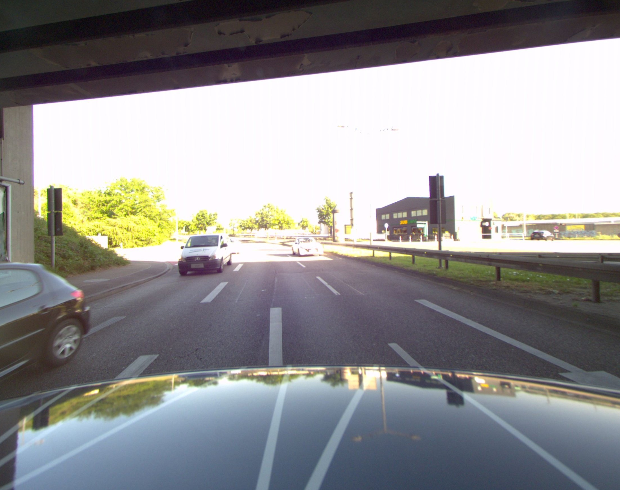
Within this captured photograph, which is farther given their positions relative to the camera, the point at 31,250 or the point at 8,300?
the point at 31,250

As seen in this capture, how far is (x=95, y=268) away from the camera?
34.9 ft

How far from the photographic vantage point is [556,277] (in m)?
5.40

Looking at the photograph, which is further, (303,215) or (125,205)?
(303,215)

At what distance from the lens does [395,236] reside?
5294cm

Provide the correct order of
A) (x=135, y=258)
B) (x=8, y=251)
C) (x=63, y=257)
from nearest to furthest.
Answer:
1. (x=8, y=251)
2. (x=63, y=257)
3. (x=135, y=258)

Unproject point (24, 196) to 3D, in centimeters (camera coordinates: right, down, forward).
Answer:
(-911, -154, 744)

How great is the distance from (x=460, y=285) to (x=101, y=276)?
518 inches

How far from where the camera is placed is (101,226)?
37745 millimetres

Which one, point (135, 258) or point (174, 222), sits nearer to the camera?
point (135, 258)

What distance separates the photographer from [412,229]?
50.6 meters

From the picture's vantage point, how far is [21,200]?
734 centimetres

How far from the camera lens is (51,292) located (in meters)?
3.14

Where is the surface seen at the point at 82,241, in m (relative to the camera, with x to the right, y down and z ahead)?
(-11.94, -0.19, 12.56)

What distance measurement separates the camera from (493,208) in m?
47.7

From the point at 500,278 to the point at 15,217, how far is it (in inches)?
587

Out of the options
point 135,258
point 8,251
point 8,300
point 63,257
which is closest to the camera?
point 8,300

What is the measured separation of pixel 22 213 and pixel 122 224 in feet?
128

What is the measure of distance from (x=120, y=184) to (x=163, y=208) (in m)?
9.09

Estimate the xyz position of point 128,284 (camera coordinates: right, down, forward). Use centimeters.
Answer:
(-666, 145, 893)

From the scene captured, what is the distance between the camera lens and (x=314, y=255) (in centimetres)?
2022

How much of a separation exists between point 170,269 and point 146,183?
51.0m

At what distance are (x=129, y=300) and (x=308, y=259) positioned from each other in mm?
11600
